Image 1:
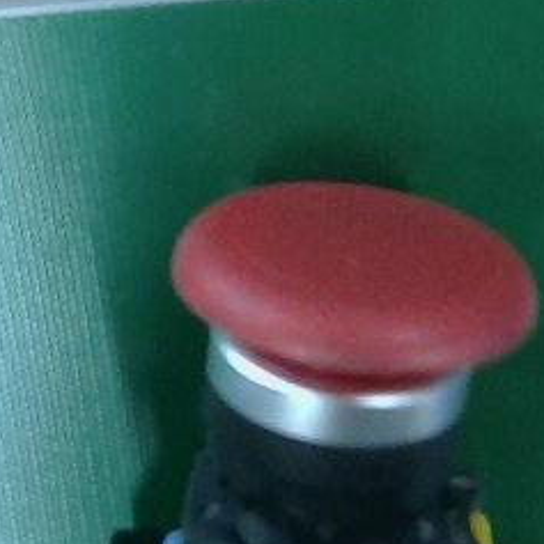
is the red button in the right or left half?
right
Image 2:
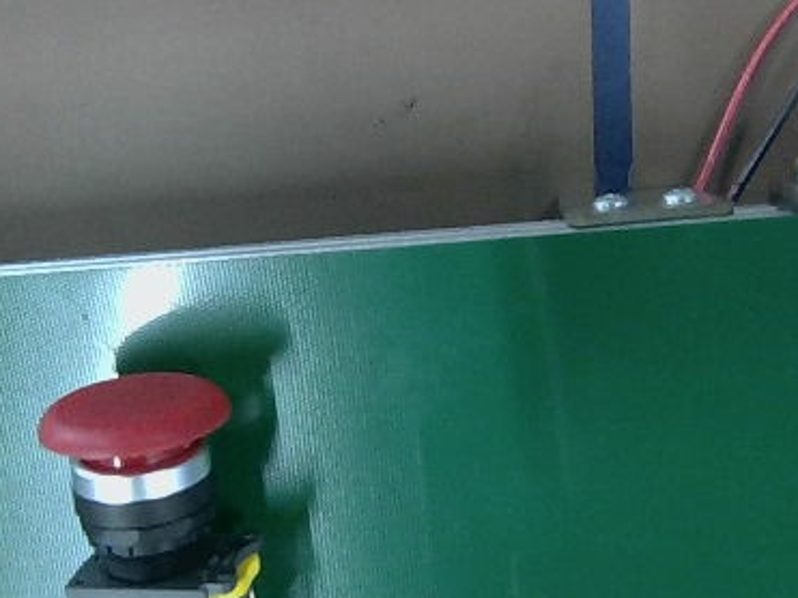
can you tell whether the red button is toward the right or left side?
left
